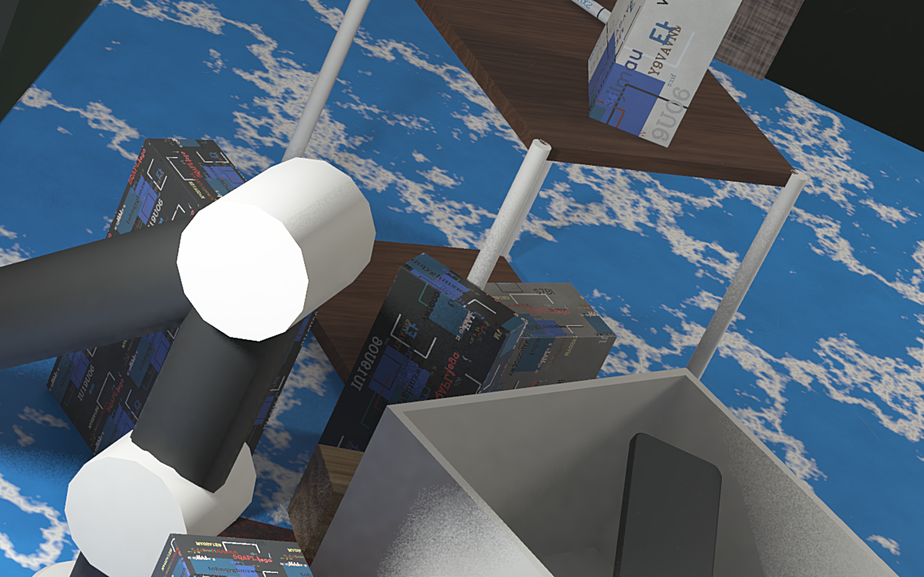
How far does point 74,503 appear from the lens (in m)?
1.78

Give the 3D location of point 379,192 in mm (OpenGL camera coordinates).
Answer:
(-73, 84, -2552)

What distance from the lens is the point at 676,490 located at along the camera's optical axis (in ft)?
6.70

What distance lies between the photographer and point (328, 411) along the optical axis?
2.22 metres

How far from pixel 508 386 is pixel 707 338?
6.32 inches

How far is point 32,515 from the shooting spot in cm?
196.9

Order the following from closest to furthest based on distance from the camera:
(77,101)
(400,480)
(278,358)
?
(278,358) < (400,480) < (77,101)

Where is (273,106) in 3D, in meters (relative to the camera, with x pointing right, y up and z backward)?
(-0.169, 0.164, -2.609)

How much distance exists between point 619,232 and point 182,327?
0.99 m

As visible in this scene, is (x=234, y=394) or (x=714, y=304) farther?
(x=714, y=304)

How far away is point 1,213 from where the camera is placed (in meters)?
2.27

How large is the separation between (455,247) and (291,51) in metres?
0.33

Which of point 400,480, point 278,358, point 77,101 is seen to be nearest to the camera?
point 278,358

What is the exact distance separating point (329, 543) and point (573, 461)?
219mm

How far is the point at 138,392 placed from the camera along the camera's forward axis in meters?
2.01

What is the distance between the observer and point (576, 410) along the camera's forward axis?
2.07 m

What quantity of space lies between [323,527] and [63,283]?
34.1cm

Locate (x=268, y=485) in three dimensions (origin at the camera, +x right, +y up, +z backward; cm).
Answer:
(-14.1, -14.3, -211.0)

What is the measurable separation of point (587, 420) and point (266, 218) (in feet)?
1.61

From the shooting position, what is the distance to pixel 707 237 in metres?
2.74

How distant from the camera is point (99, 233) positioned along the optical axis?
230.8cm

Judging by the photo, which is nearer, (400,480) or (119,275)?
(119,275)

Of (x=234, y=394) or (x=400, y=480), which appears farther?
(x=400, y=480)
